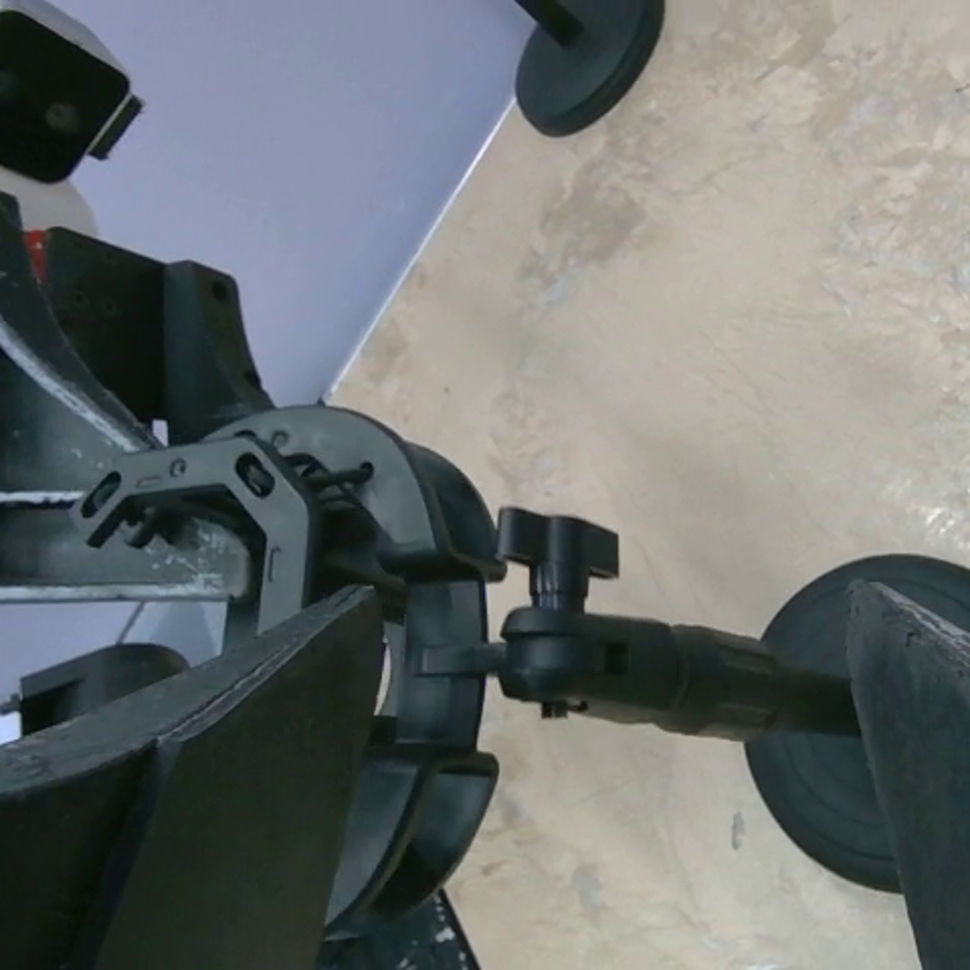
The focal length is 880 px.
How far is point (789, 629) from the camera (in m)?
0.33
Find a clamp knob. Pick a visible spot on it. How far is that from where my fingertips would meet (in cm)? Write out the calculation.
Where the fingertips would meet: pixel (605, 653), depth ≈ 14.8 cm
Clamp knob: pixel (554, 564), depth ≈ 17.9 cm
Forward = object depth - fingertip depth = 17.9 - 14.8 = 3.1 cm
Right of the fingertips ≈ -1.1 cm
Down from the fingertips ≈ -1.2 cm
Straight-line distance = sqrt(forward^2 + right^2 + down^2) = sqrt(3.1^2 + (-1.1)^2 + (-1.2)^2) = 3.5 cm
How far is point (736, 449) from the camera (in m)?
0.38
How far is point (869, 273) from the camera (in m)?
0.36
